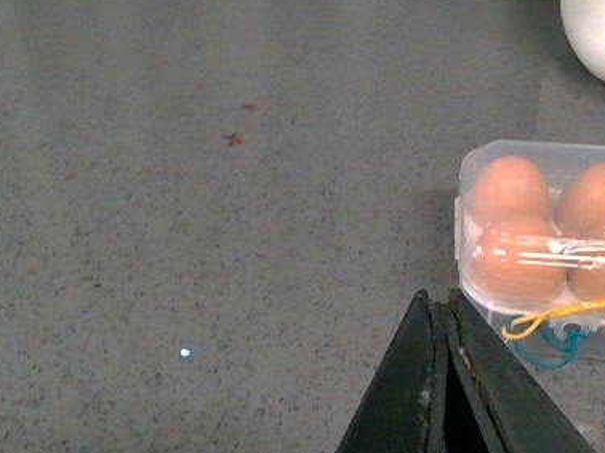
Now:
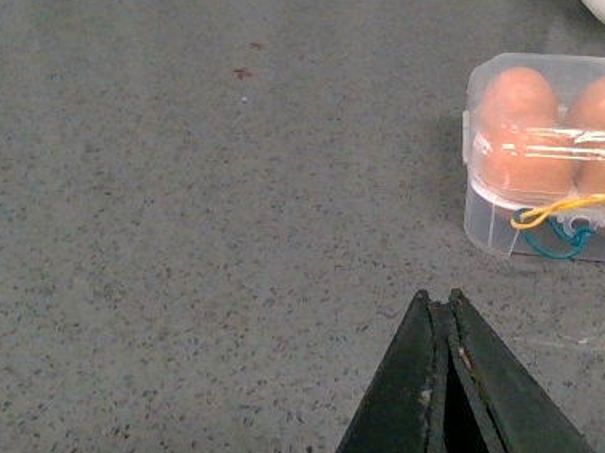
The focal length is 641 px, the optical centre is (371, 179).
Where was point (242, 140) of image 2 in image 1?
[233, 220]
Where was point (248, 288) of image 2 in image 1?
[239, 397]
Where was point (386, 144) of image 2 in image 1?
[378, 224]
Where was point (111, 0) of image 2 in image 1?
[102, 54]
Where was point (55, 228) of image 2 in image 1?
[43, 328]
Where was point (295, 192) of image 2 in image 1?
[286, 282]
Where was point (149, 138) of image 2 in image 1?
[139, 219]
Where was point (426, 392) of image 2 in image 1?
on the gripper
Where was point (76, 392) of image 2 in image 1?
out of view
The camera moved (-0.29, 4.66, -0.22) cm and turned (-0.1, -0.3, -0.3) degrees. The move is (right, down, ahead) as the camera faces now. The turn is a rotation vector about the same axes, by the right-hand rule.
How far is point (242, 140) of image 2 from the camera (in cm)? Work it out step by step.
In image 1: (233, 220)
Lens distortion: small
With the camera's turn undone = (233, 220) rotated by (0.1, 0.3, 0.3) degrees = (236, 218)
Disparity in y = 218 - 140 = 78 px
Pixels from centre = 218 - 179 = 39 px
Depth = (focal length · move down - pixels from centre · move ahead) / disparity = (641 · 4.66 - 39 · (-0.22)) / 78 = (2987.06 - (-8.58)) / 78 = 2995.64 / 78 = 38.4 cm
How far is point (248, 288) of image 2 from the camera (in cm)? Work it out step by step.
In image 1: (239, 397)
Lens distortion: small
With the camera's turn undone = (239, 397) rotated by (0.1, 0.3, 0.3) degrees = (241, 395)
Disparity in y = 395 - 288 = 107 px
Pixels from centre = 395 - 179 = 216 px
Depth = (focal length · move down - pixels from centre · move ahead) / disparity = (641 · 4.66 - 216 · (-0.22)) / 107 = (2987.06 - (-47.52)) / 107 = 3034.58 / 107 = 28.4 cm
